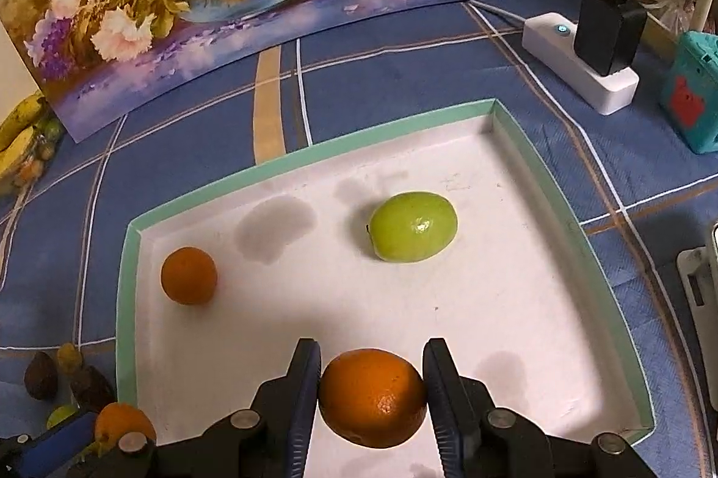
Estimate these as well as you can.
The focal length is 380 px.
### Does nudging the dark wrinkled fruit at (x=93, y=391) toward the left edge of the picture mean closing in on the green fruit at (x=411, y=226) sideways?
No

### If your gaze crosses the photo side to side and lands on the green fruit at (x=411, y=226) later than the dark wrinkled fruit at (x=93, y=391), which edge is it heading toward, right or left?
Right

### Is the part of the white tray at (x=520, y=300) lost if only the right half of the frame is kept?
No

